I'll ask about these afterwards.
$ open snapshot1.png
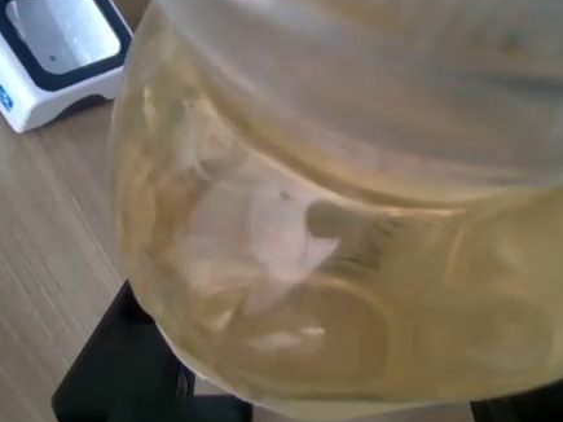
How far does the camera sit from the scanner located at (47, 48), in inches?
12.5 in.
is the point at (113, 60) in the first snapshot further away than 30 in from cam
No.
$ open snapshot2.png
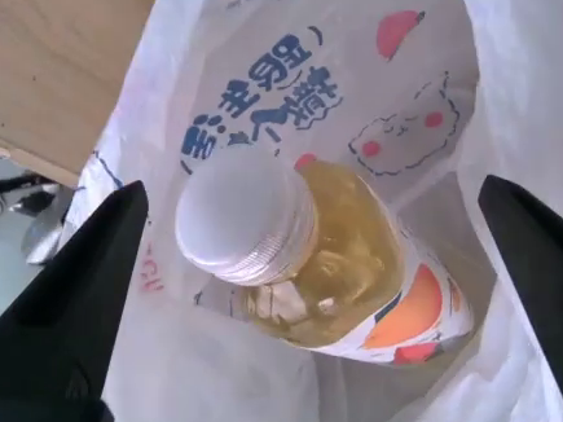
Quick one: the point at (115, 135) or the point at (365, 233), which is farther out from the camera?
The point at (115, 135).
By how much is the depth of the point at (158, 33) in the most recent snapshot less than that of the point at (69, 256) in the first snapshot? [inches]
7.2 in.
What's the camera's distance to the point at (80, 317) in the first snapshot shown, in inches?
13.2 in.
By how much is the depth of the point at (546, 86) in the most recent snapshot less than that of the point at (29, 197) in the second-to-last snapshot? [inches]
8.7 in.
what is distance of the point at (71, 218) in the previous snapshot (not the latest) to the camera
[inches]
13.8 in.
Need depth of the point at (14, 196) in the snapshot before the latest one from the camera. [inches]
13.0 in.
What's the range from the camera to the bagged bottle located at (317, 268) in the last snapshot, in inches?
4.8 in.
